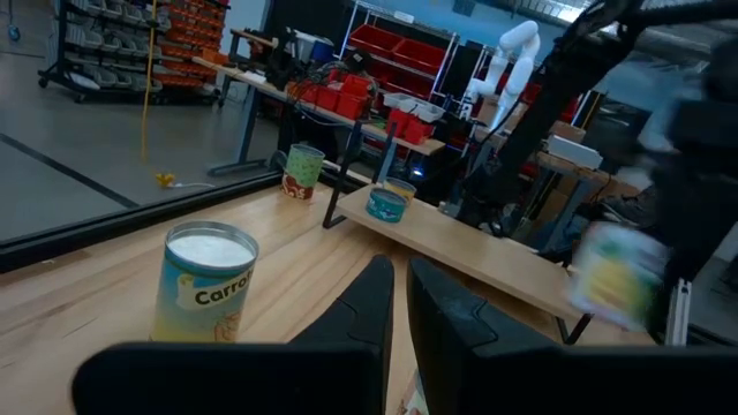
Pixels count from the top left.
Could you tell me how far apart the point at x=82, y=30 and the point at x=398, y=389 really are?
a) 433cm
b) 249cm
a) 433cm
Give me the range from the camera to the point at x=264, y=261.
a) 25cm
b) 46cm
b) 46cm
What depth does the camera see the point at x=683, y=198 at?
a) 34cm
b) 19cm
a) 34cm
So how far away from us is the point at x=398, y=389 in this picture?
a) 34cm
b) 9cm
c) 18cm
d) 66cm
a) 34cm
